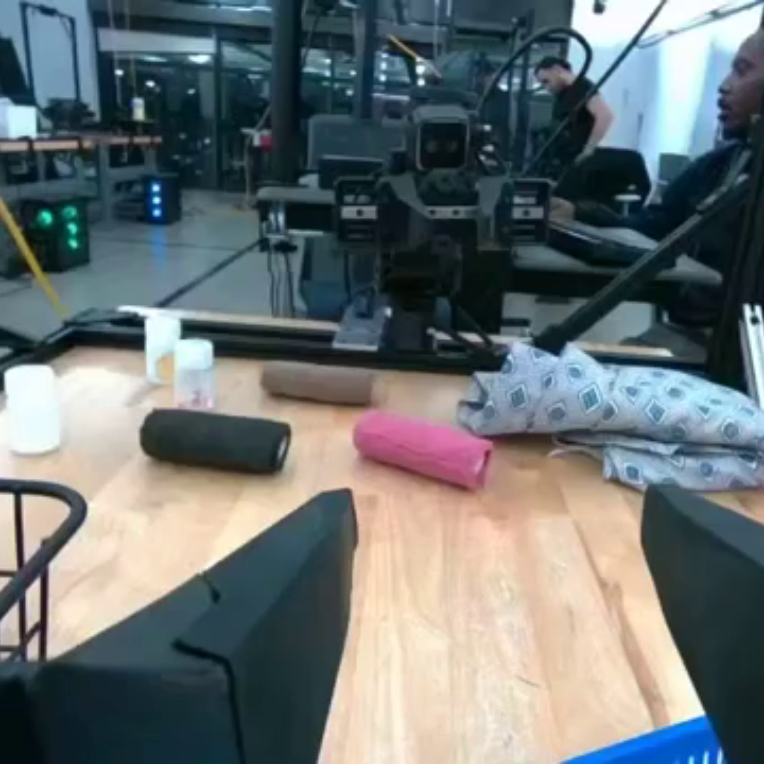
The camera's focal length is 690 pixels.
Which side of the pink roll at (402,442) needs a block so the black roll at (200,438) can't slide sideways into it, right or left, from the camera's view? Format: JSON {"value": "left"}
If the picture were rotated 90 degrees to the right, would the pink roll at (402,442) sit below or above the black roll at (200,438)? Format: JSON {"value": "below"}
